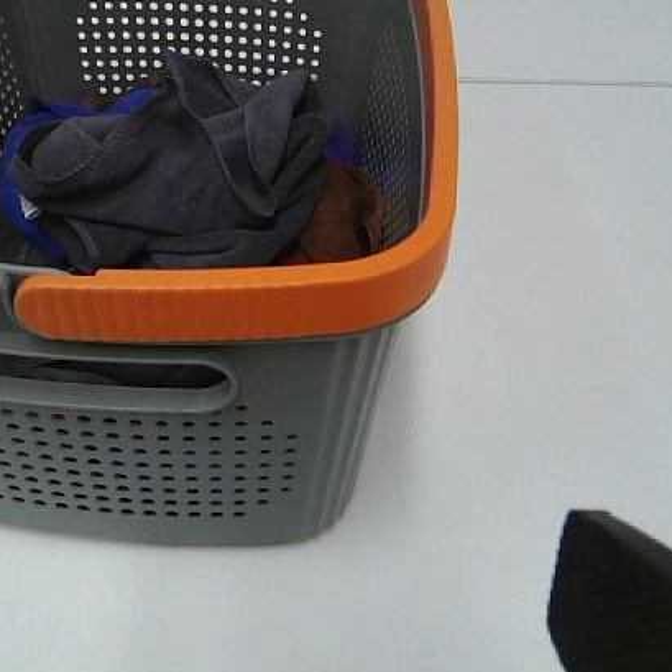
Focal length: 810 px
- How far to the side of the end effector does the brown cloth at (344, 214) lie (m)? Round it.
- 0.07 m right or so.
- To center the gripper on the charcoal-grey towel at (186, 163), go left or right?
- Left!
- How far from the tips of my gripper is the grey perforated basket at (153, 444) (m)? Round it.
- 0.21 m.
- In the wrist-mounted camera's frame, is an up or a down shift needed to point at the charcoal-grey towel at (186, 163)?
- Nudge it up.
